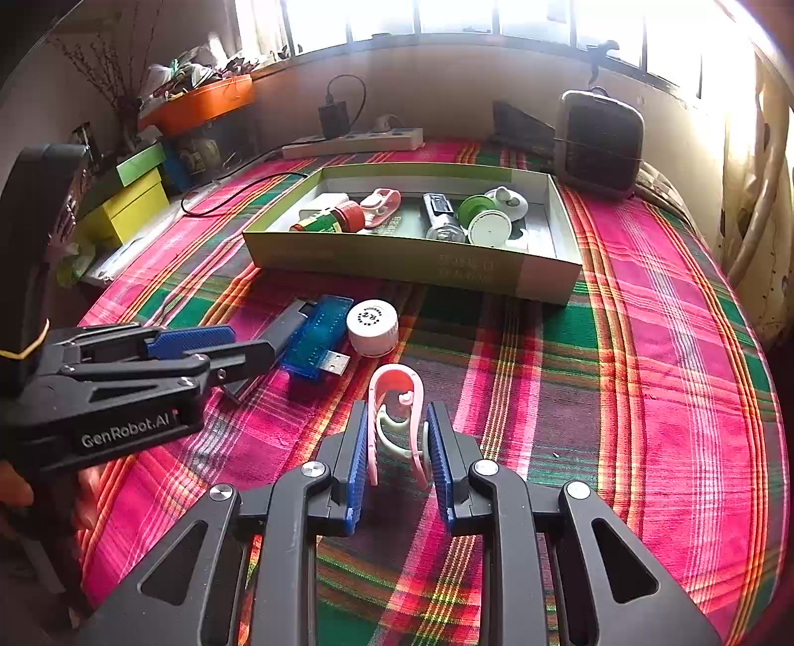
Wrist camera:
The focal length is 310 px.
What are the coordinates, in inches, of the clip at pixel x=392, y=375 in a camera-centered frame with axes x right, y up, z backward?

[0.0, -0.7, -4.8]

